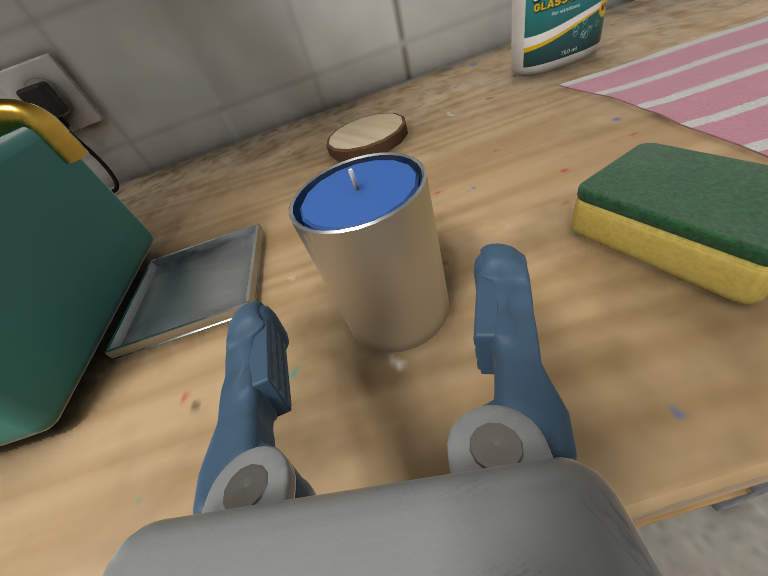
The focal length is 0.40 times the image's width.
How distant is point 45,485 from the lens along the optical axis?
0.18 metres

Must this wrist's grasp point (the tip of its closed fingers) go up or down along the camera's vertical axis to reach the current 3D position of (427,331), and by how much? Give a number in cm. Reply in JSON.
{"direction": "down", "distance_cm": 2.0}

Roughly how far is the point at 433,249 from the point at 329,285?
5.3 centimetres

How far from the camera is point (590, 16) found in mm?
372

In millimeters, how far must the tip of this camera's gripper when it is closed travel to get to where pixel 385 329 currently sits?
49

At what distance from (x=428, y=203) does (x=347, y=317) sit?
0.07 meters

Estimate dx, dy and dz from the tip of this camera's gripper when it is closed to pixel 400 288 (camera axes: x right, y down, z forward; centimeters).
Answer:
(1.1, -0.3, 2.7)

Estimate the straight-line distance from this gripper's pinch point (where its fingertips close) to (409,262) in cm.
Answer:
2.9

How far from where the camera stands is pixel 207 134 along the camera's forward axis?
527mm

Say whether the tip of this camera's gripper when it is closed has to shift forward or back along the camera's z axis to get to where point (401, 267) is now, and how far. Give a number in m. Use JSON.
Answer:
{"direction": "forward", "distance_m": 0.019}

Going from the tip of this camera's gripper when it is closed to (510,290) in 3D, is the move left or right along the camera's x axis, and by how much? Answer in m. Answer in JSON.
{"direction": "right", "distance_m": 0.040}

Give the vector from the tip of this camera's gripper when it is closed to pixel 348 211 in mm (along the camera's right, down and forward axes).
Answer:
(-11, -35, 13)

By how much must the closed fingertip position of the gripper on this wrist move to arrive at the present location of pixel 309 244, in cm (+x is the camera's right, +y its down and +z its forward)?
(-2.8, -2.2, 1.7)

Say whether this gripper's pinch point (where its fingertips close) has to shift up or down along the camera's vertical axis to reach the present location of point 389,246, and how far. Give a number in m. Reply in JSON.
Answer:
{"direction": "up", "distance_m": 0.020}

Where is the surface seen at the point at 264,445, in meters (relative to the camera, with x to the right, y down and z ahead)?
(-0.029, 0.038, 0.079)

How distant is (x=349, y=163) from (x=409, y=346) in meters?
0.10

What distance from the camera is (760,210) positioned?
0.15 metres

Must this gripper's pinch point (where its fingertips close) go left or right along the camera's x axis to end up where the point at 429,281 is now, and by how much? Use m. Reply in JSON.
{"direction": "right", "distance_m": 0.026}

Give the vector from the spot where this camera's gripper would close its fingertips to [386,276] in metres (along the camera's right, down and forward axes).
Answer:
(0.005, -0.008, 0.020)

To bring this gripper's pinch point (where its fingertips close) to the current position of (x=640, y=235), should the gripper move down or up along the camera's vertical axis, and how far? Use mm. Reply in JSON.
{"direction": "up", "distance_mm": 31}
